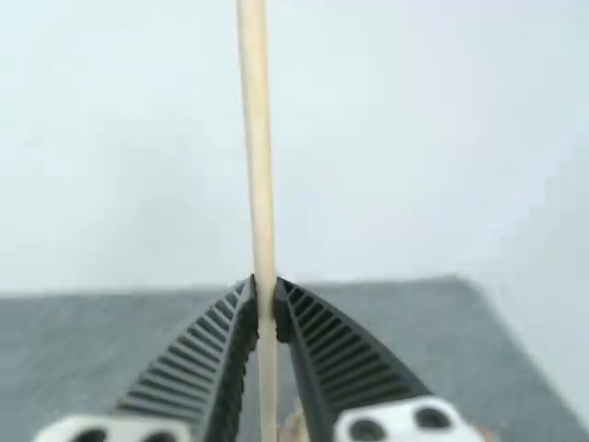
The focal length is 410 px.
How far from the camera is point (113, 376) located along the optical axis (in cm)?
38.8

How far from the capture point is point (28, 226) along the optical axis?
0.372 meters

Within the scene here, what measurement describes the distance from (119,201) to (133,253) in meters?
0.070

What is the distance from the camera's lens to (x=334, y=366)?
9.2 cm

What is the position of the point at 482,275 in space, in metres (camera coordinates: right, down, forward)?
(0.331, 0.094, 0.727)

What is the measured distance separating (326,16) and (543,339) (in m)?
0.572

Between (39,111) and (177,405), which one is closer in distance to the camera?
(177,405)

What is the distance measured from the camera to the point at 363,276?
2.066 feet

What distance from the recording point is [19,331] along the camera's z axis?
1.272 feet

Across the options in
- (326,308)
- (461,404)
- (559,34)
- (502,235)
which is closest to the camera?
(326,308)

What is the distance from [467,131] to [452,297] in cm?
31.1

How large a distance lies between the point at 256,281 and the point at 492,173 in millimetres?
541

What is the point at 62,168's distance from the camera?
1.148 feet

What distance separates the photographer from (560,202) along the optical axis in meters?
0.618

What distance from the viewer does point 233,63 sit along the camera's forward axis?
341 mm

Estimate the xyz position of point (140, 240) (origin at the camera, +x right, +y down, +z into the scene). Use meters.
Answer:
(-0.157, 0.020, 0.428)

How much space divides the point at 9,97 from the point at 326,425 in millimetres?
333

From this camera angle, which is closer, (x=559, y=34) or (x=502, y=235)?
(x=559, y=34)

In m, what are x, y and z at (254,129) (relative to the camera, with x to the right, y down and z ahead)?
(-0.010, -0.024, 0.108)

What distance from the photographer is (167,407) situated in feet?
0.264

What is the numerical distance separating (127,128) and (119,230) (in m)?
0.112

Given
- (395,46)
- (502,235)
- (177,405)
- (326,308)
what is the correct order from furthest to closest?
(502,235) > (395,46) > (326,308) > (177,405)
